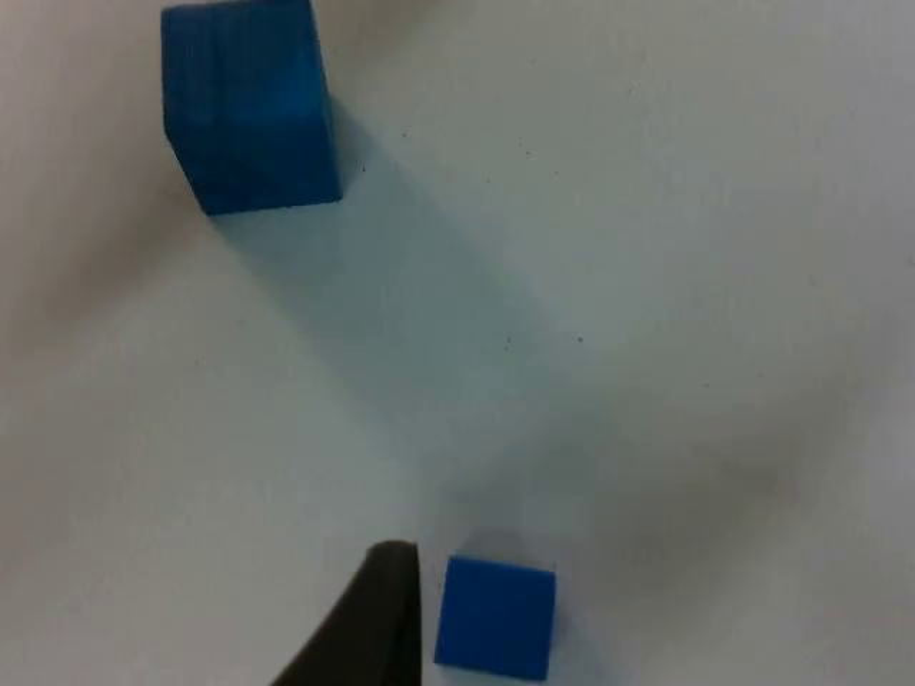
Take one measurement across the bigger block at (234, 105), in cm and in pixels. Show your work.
Physical span ≈ 5.3 cm
Edge pixels: (163, 114), (329, 95)
Apparent span = √((329 − 163)² + (114 − 95)²) = 167 px
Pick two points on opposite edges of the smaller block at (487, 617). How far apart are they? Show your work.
Physical span ≈ 2.9 cm
Edge pixels: (443, 610), (551, 627)
Apparent span = √((551 − 443)² + (627 − 610)²) = 109 px
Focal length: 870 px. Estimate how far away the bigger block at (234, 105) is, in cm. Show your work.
Distance = focal length × physical span / apparent span = 870 × 5.3 / 167 = 27.6 cm
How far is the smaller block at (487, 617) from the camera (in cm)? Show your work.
Distance = focal length × physical span / apparent span = 870 × 2.9 / 109 = 23.1 cm
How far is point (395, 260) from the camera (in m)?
0.310
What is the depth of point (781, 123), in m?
0.334
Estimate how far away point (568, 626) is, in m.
0.263
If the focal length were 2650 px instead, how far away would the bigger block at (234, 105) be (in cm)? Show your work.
Distance = focal length × physical span / apparent span = 2650 × 5.3 / 167 = 84.1 cm
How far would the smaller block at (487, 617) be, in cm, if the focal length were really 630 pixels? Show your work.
Distance = focal length × physical span / apparent span = 630 × 2.9 / 109 = 16.8 cm
